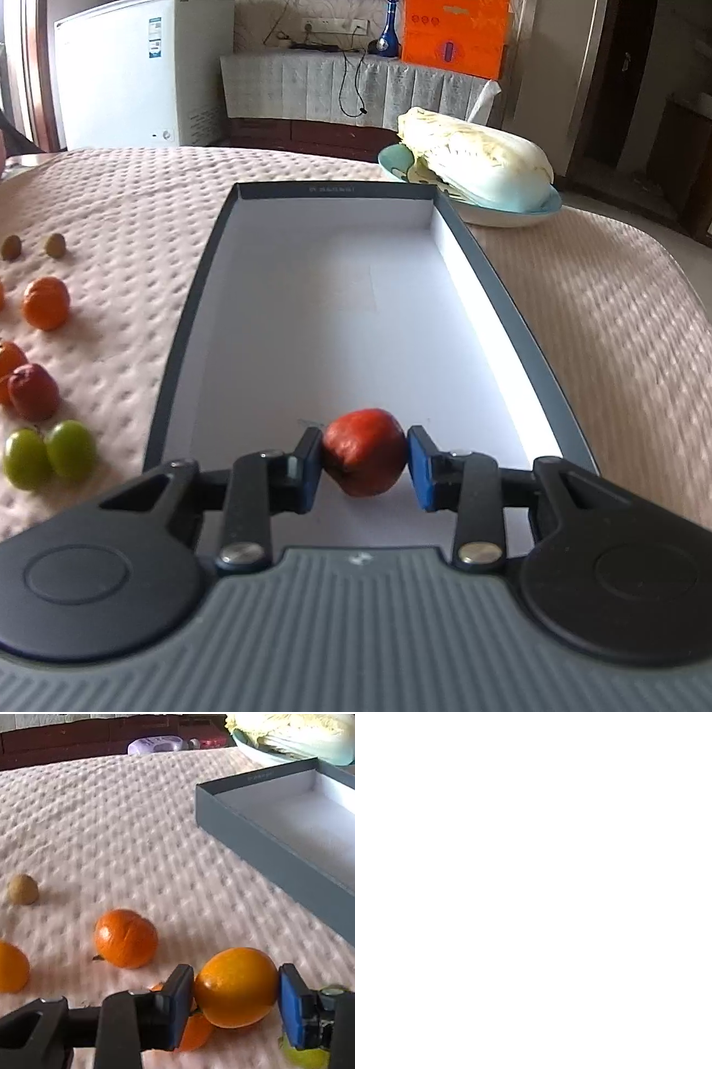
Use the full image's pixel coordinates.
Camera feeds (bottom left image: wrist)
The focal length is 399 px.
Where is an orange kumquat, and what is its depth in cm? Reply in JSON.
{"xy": [236, 996], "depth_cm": 13.6}
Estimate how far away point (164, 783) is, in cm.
46.4
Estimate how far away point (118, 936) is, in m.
0.226
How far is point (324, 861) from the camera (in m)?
0.354
